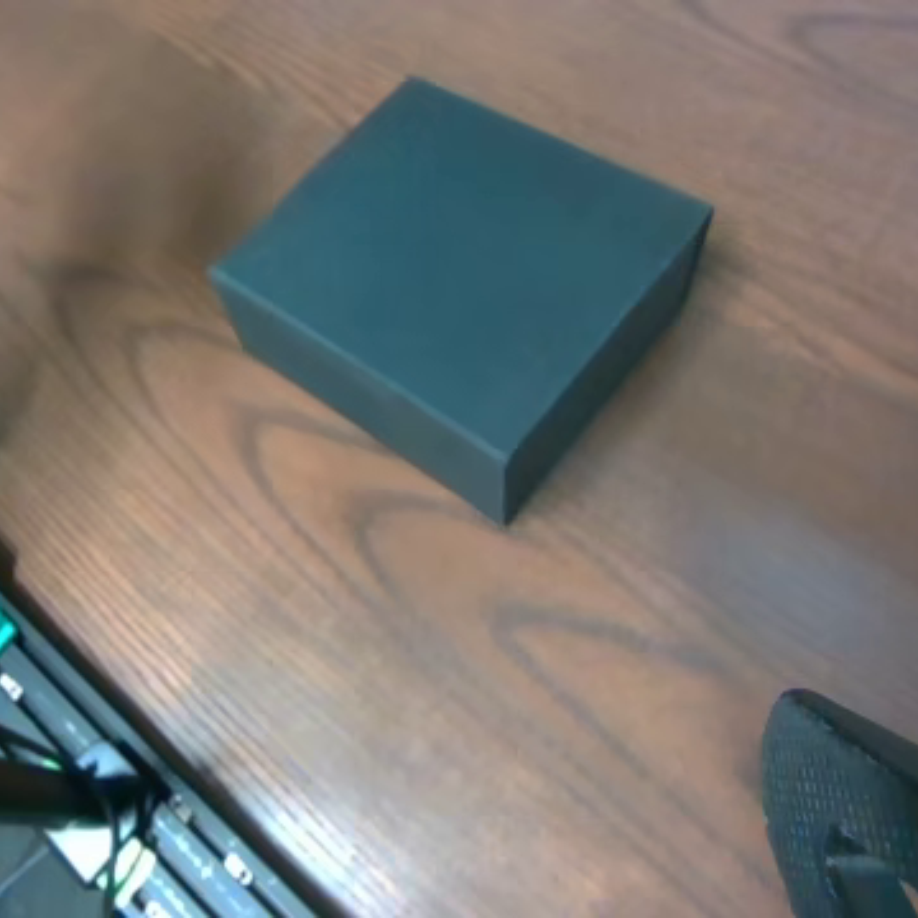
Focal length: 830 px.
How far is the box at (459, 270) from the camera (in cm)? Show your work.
Actual size ≈ 19.1 cm
Opposite edges: (355, 422), (550, 138)
Size in pixels = sqrt((550 - 355)^2 + (422 - 138)^2) = 345 px
Distance = focal length * actual size / size in pixels = 830 * 19.1 / 345 = 46.0 cm
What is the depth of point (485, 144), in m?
0.466
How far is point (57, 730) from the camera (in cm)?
43.0
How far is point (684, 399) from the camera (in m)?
0.468
